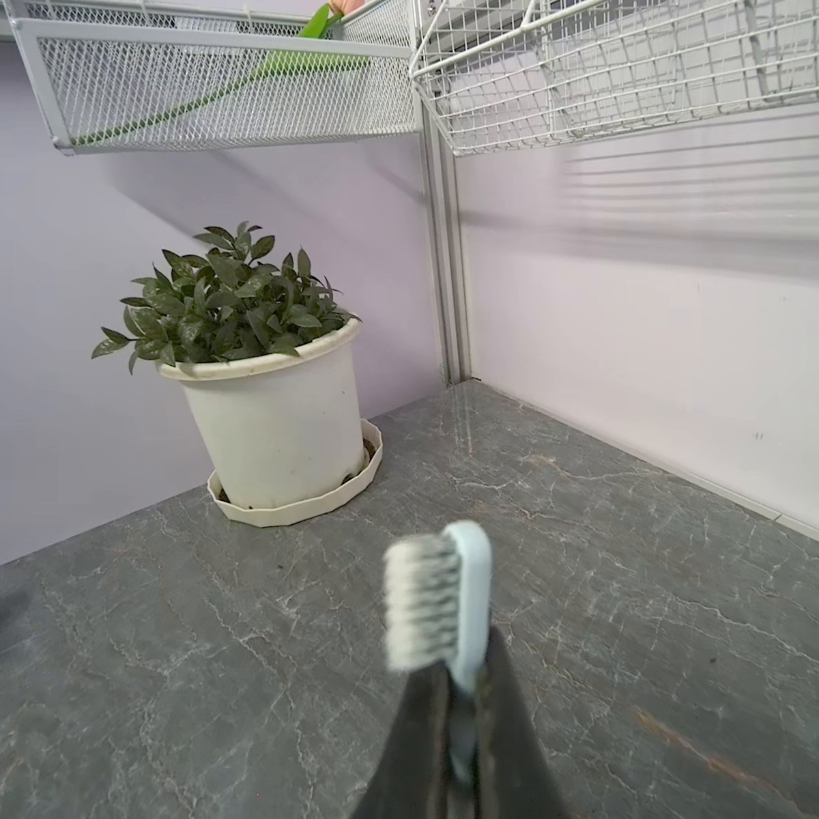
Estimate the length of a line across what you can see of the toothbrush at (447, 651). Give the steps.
Real size: about 1.7 cm
Endpoints: (386, 650), (485, 653)
Apparent size = sqrt((485 - 386)^2 + (653 - 650)^2) = 99 px
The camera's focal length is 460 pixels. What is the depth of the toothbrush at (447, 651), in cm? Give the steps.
Distance from the camera = focal length * real size / apparent size = 460 * 1.7 / 99 = 7.9 cm
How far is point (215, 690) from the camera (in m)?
0.27
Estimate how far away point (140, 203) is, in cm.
42.7
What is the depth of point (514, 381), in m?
0.59
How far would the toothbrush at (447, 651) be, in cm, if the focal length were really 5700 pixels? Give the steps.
Distance from the camera = focal length * real size / apparent size = 5700 * 1.7 / 99 = 97.9 cm
